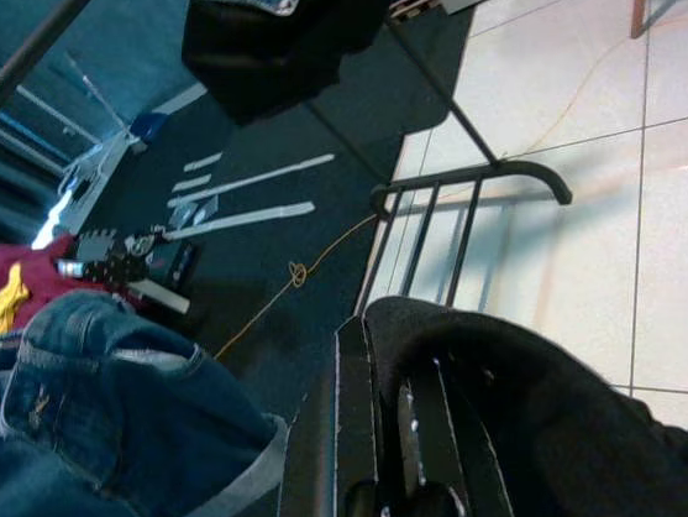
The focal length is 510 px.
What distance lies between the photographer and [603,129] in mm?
1124

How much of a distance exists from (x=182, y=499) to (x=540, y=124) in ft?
3.84

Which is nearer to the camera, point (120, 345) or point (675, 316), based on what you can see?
point (120, 345)

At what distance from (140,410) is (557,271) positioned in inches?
33.74

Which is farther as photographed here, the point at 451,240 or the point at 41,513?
the point at 451,240

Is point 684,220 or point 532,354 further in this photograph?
point 684,220

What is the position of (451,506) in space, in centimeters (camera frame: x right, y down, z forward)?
(1.3, 3.0, 6.0)

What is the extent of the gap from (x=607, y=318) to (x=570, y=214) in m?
0.26

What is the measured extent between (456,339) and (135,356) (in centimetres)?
32.6

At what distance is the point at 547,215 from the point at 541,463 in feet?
3.55

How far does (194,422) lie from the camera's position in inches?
15.41

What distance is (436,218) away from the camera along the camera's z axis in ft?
4.17

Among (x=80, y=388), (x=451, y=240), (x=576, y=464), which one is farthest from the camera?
(x=451, y=240)

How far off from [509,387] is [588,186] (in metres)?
1.10

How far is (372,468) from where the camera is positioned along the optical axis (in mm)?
63

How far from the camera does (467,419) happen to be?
0.07 m

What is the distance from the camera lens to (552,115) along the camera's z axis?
1.24m

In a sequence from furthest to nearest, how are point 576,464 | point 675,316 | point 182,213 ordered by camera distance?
point 182,213, point 675,316, point 576,464

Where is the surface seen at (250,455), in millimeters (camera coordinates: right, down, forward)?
(-79, 166, 419)

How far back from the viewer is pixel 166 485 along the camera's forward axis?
1.318ft

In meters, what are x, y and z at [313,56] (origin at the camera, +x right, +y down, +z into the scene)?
(-0.044, -0.286, 0.711)

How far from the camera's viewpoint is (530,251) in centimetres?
105.9

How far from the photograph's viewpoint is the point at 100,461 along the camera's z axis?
363mm
